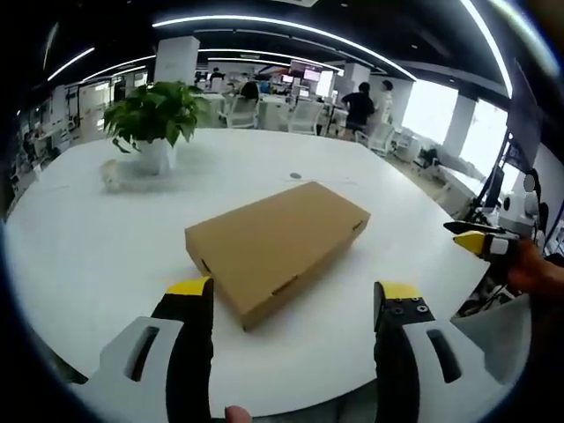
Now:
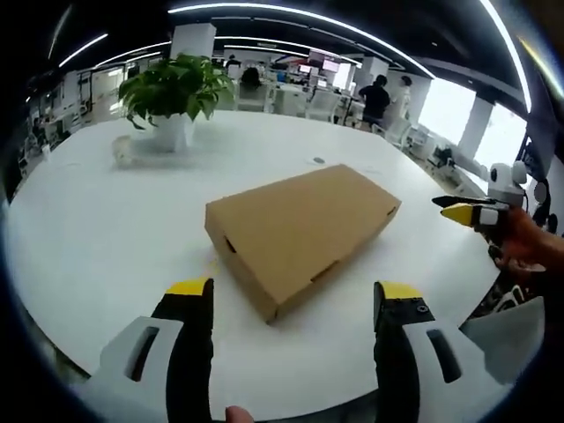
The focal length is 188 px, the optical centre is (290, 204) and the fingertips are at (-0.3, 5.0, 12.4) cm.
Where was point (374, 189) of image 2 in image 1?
[343, 205]
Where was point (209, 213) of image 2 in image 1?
[188, 237]
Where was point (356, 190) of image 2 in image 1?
[324, 207]
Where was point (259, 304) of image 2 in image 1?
[235, 312]
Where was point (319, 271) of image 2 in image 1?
[281, 285]
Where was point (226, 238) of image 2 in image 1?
[203, 260]
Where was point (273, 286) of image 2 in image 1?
[240, 298]
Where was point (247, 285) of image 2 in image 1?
[223, 296]
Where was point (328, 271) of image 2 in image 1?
[288, 286]
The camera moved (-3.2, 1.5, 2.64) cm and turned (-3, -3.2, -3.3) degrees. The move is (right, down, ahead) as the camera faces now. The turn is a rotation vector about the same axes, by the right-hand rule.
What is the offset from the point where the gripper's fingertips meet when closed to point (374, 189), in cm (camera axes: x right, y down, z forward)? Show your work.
In image 1: (343, 205)
Lens distortion: too large to triangulate
Estimated depth ≈ 32.2 cm
Right of the camera ≈ 15.7 cm
Down from the camera ≈ -2.7 cm
From the fingertips = (right, down, depth) − fingertips = (15.7, -2.7, 32.2) − (-0.3, 5.0, 12.4) = (16.0, -7.7, 19.8) cm
Between the fingers? no
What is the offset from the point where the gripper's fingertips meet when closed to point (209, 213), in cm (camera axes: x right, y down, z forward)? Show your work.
In image 1: (188, 237)
Lens distortion: too large to triangulate
Estimated depth ≈ 21.9 cm
Right of the camera ≈ -10.1 cm
Down from the camera ≈ 1.1 cm
From the fingertips = (right, down, depth) − fingertips = (-10.1, 1.1, 21.9) − (-0.3, 5.0, 12.4) = (-9.8, -3.9, 9.5) cm
Between the fingers? no
